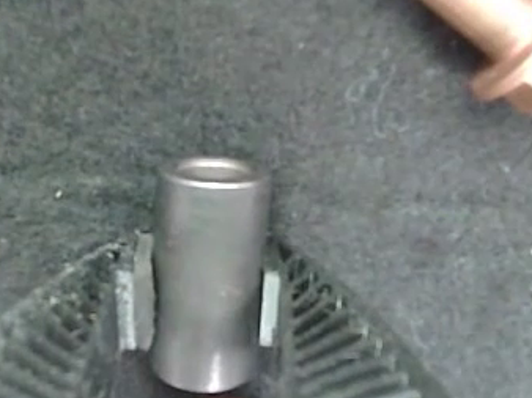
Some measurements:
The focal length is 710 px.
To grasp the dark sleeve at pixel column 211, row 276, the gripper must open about 2.0 centimetres.
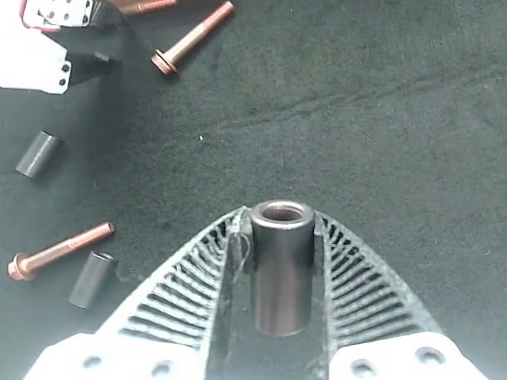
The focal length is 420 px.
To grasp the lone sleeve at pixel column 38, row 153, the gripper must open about 1.6 centimetres.
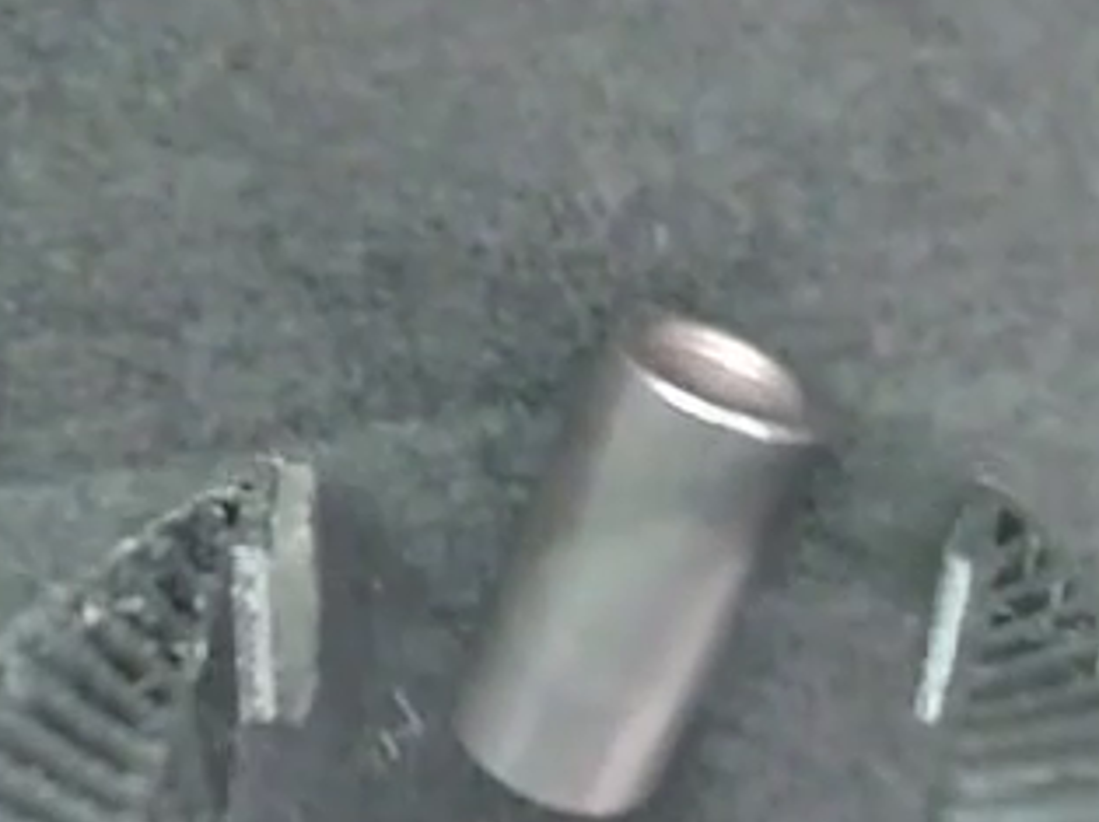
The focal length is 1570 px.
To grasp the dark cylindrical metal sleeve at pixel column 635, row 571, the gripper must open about 1.7 centimetres.
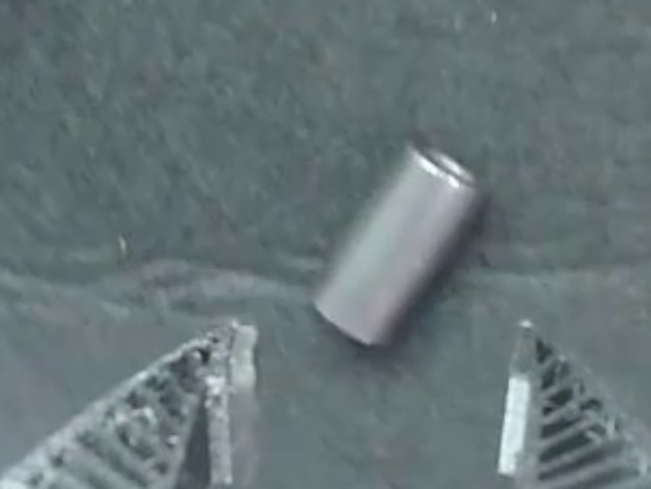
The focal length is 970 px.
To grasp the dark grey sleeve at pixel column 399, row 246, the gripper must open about 1.8 centimetres.
